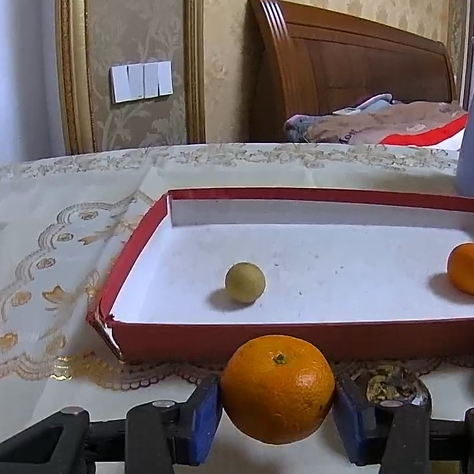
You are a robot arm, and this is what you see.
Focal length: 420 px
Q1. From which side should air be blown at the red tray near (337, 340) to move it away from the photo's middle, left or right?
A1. left

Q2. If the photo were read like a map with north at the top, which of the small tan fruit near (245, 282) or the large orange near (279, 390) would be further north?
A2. the small tan fruit

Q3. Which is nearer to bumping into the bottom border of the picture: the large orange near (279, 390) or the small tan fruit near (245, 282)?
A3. the large orange

